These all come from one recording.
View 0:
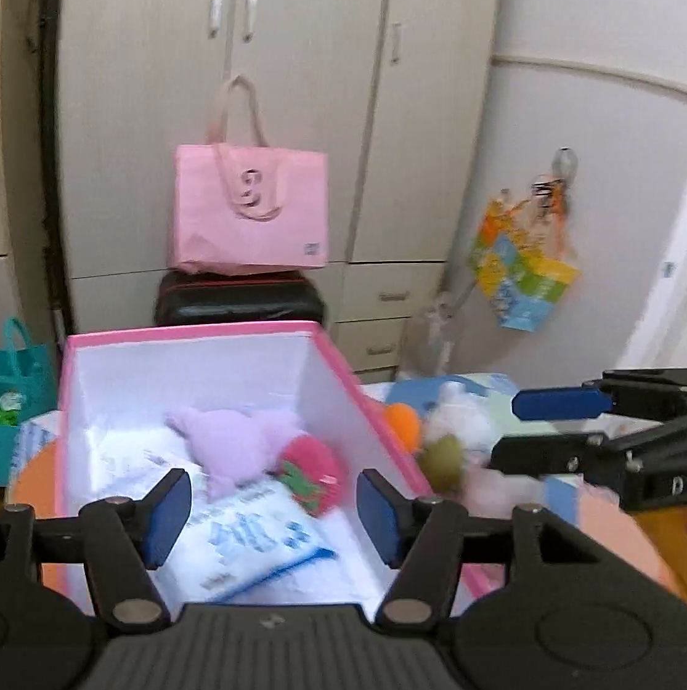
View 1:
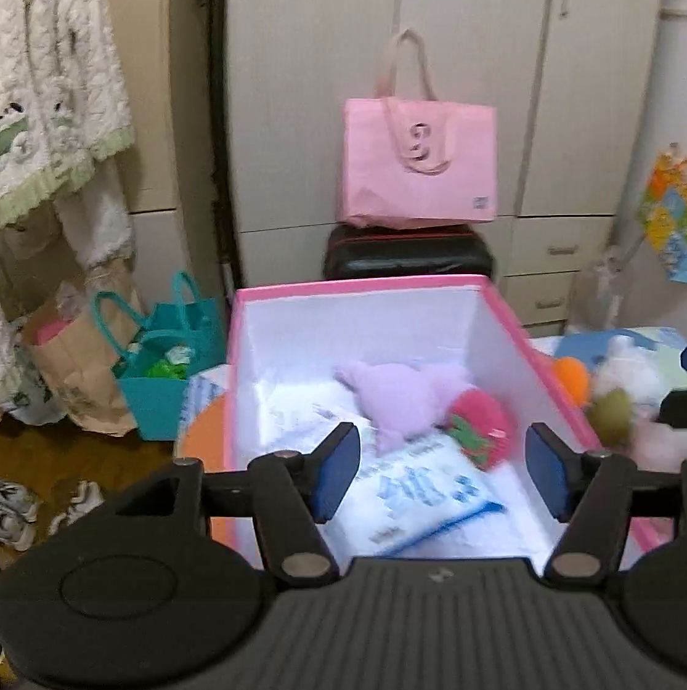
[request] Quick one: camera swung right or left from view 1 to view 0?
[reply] right
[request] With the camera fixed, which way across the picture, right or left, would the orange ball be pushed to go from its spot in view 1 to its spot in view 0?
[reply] left
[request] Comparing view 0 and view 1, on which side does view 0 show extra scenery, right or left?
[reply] right
